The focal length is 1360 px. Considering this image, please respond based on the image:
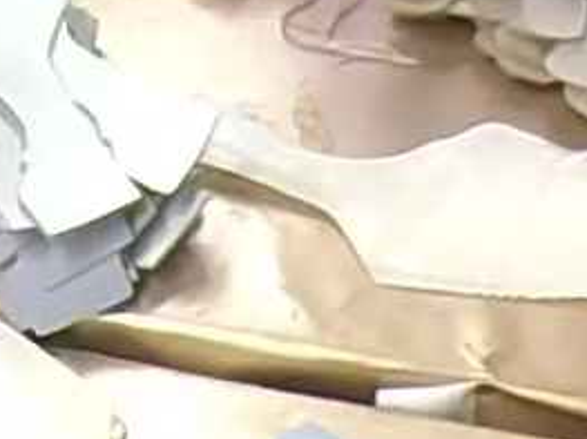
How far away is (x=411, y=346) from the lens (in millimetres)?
451

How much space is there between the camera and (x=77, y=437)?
0.422m

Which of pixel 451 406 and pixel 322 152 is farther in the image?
pixel 322 152

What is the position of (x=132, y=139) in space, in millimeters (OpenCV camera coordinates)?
(-56, -28, 468)

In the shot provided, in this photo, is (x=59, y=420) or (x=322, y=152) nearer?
(x=59, y=420)

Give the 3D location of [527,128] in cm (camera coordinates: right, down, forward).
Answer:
(9.1, -3.5, 53.0)

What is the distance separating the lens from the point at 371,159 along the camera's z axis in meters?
0.510

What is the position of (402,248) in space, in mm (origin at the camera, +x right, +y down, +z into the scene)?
(38, 10, 475)

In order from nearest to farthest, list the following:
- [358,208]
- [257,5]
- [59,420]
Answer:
[59,420], [358,208], [257,5]

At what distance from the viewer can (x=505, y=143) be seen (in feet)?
1.702

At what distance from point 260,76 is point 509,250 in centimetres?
13.1

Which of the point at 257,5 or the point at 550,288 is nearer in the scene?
the point at 550,288

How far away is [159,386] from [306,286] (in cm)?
6.4

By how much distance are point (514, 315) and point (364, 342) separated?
5.2 cm

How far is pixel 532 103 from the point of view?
537 millimetres

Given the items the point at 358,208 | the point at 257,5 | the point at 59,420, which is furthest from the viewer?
the point at 257,5

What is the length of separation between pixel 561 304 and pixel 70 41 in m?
0.196

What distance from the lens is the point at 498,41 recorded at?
1.763ft

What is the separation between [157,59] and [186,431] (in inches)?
6.86

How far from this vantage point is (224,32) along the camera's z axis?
57.4 cm

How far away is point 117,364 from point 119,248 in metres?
0.038

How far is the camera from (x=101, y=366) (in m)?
0.444

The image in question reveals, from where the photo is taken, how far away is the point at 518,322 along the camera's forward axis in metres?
0.459
